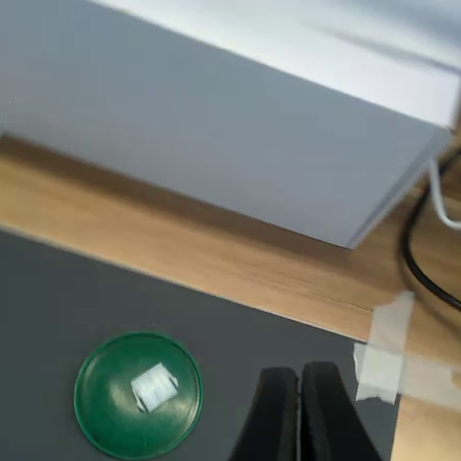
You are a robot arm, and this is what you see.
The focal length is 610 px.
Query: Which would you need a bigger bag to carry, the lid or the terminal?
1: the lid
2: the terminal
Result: 1: the lid
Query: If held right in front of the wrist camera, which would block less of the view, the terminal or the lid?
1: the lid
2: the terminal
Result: 2: the terminal
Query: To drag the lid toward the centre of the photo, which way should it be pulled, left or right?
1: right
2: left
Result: 1: right
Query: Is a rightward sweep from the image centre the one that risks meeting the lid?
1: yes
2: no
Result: 2: no
